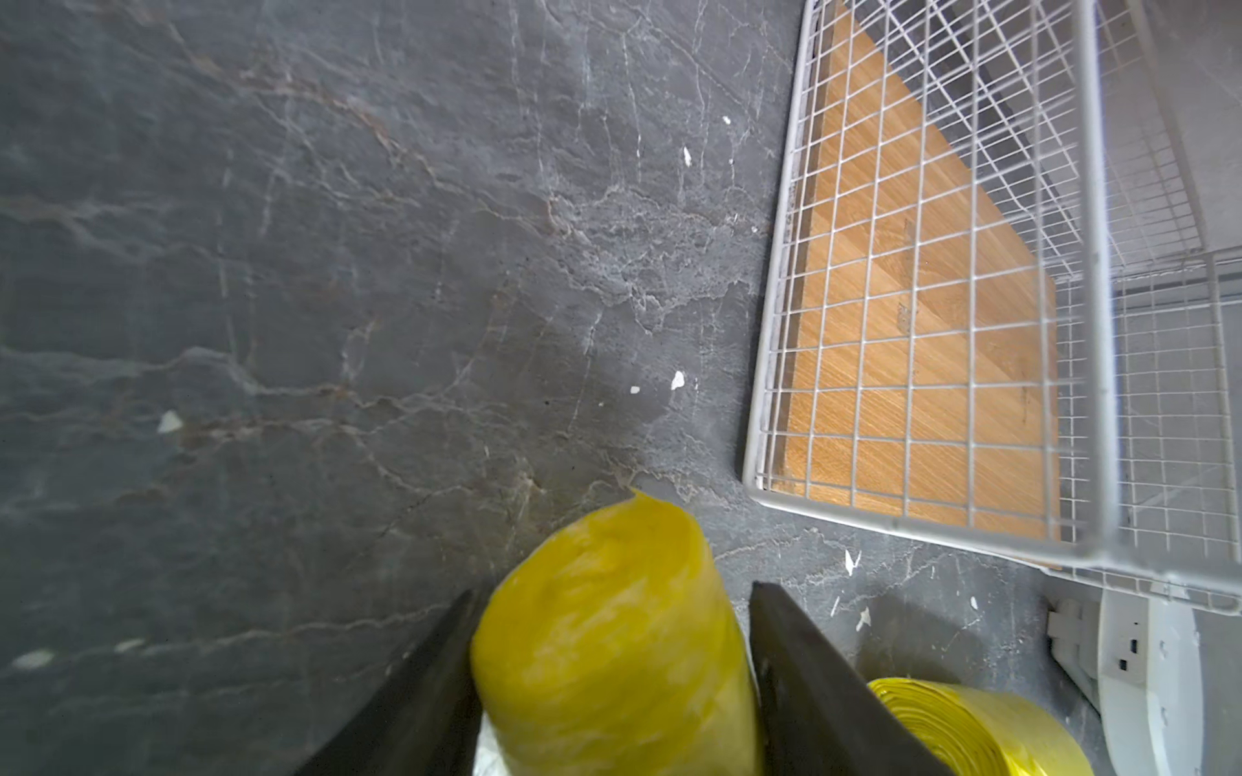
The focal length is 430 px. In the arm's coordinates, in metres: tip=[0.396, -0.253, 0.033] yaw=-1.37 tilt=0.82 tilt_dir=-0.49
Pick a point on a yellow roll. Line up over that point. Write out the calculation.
Yellow roll: at (606, 645)
Spot straight below the gripper: (620, 617)
Error right in the picture: about -0.015 m
Error up in the picture: about 0.005 m, ignoring height (the point only appears below the landing spot because of the viewpoint)
Picture right, in the arm's axes = (cos(yaw), sin(yaw)) = (cos(-1.37), sin(-1.37)) = (0.199, -0.980)
Picture up, in the arm's axes = (-sin(yaw), cos(yaw)) = (0.980, 0.199)
Move = error right * picture right + error up * picture up = -0.015 * (0.199, -0.980) + 0.005 * (0.980, 0.199) = (0.002, 0.016) m
Goal = tip + move = (0.396, -0.253) + (0.002, 0.016) = (0.398, -0.237) m
Length of the move = sqrt(0.002^2 + 0.016^2) = 0.016 m
Lined up to begin with (within 0.02 m)? 0.016 < 0.02, so yes
